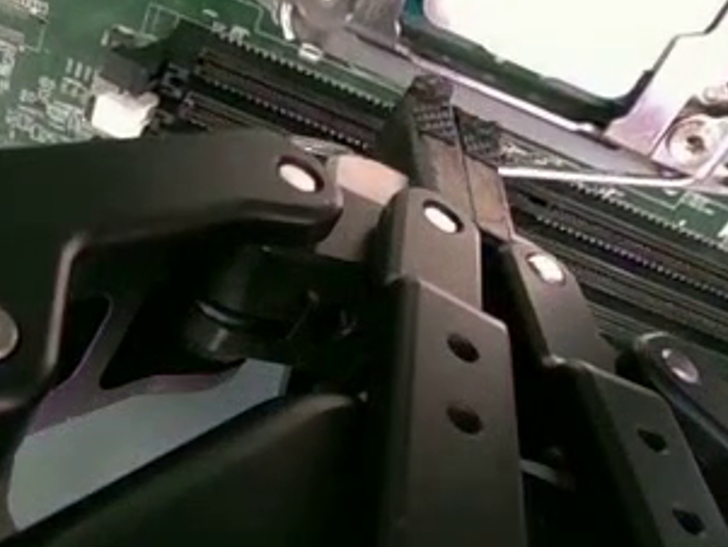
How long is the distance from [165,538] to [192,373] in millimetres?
39

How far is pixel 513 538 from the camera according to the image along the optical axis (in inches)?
2.85

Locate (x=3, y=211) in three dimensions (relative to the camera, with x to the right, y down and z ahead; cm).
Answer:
(-3.1, -0.5, 8.3)

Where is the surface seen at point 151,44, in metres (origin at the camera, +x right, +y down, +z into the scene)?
(-0.037, -0.040, 0.164)

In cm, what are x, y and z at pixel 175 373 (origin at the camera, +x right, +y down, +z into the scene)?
(-2.1, 1.1, 10.5)

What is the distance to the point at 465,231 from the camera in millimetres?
118

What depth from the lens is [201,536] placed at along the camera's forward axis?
0.070 meters

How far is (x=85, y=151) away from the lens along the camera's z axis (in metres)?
0.096

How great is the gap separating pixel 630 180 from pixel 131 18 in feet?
0.318

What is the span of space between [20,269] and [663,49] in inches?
4.53

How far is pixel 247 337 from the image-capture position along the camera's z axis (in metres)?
0.109

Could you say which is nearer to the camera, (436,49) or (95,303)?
(95,303)

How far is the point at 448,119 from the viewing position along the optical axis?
150 mm

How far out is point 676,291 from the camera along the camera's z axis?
193 millimetres

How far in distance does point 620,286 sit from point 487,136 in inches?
2.16

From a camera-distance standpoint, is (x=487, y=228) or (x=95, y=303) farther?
(x=487, y=228)

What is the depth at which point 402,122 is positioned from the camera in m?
0.145

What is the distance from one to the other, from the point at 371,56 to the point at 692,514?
105 millimetres

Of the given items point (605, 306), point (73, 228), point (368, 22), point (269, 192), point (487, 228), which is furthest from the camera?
point (605, 306)

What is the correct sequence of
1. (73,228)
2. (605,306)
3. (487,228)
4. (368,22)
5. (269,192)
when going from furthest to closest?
(605,306) → (368,22) → (487,228) → (269,192) → (73,228)

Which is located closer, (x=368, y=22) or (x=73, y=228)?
(x=73, y=228)

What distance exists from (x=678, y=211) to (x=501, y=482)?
0.120m

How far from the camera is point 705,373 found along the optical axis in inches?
4.68
